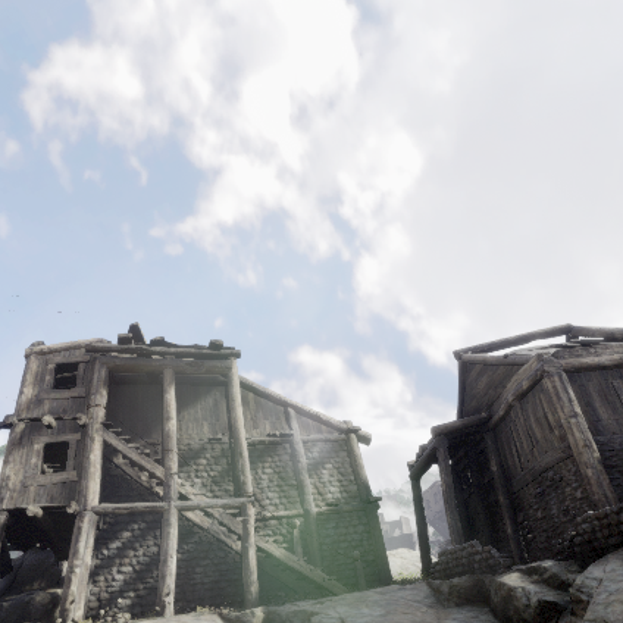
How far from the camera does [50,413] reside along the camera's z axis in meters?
14.5

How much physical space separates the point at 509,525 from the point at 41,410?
52.2 ft

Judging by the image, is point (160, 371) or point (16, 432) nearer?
point (16, 432)

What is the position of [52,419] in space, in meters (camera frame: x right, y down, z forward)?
(-7.97, 3.42, 14.03)

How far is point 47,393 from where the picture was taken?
14841mm

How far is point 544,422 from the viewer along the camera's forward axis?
13.9m

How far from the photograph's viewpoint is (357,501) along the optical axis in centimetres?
1745

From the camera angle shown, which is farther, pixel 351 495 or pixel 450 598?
pixel 351 495

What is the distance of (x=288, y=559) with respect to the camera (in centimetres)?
1352

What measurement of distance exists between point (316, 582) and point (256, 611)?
299cm

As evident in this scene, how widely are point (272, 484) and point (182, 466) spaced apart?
3.37 metres

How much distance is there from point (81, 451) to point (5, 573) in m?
4.08

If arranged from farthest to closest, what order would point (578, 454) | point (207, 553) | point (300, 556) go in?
1. point (207, 553)
2. point (300, 556)
3. point (578, 454)

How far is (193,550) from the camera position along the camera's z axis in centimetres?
1487

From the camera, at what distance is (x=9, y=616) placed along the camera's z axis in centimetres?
1182

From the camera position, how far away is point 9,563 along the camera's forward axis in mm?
13091

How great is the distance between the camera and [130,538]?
1461 centimetres

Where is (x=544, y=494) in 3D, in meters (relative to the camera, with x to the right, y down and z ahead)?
(7.12, 5.72, 13.94)

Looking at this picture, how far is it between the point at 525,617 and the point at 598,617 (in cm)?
302

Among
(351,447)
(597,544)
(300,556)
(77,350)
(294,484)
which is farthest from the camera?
(351,447)

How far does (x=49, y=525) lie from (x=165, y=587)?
4418mm

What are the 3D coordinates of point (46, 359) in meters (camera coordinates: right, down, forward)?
(-8.87, 1.73, 15.50)

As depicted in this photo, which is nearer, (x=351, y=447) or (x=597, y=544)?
(x=597, y=544)
